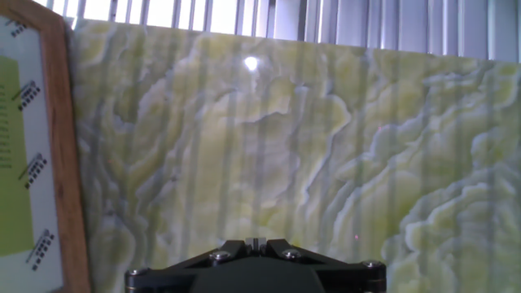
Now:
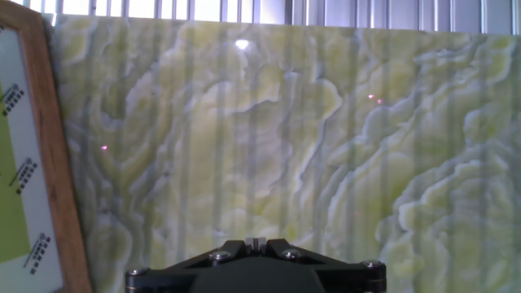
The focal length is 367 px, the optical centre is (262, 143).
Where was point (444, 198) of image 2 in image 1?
[451, 219]
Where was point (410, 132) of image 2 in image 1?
[418, 151]
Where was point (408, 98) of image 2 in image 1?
[416, 118]
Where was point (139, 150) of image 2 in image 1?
[148, 155]
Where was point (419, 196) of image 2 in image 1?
[426, 216]
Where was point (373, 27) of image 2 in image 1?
[383, 48]
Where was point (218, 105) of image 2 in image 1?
[228, 114]
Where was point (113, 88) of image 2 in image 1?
[127, 92]
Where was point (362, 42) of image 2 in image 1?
[372, 62]
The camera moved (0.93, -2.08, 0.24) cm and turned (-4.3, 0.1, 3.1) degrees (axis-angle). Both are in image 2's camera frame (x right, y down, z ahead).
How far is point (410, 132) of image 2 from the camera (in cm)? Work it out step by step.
In image 1: (418, 151)
Lens distortion: small
Without the rotation = (418, 151) rotated by (4.3, -0.1, -3.1) degrees = (417, 115)
Parallax in y = 115 - 132 = -17 px
Pixels from centre = 115 - 143 = -28 px
Depth = (focal length * move down - pixels from centre * move ahead) / parallax = (367 * (-2.08) - (-28) * 0.24) / (-17) = (-763.36 - (-6.72)) / (-17) = -756.64 / (-17) = 44.5 cm
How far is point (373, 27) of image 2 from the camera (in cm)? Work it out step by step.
In image 1: (383, 48)
Lens distortion: small
Without the rotation = (383, 48) rotated by (4.3, -0.1, -3.1) degrees = (379, 11)
Parallax in y = 11 - 27 = -16 px
Pixels from centre = 11 - 143 = -132 px
Depth = (focal length * move down - pixels from centre * move ahead) / parallax = (367 * (-2.08) - (-132) * 0.24) / (-16) = (-763.36 - (-31.68)) / (-16) = -731.68 / (-16) = 45.7 cm
